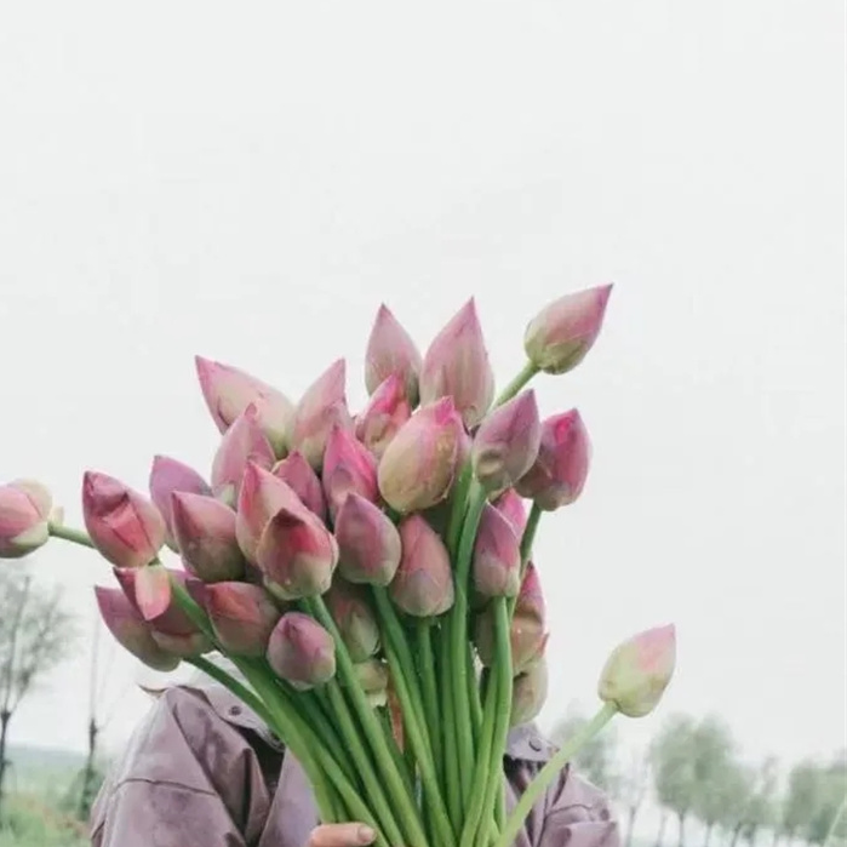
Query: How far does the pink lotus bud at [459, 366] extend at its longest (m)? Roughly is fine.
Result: 0.1
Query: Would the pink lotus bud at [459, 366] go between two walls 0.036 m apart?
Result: nope
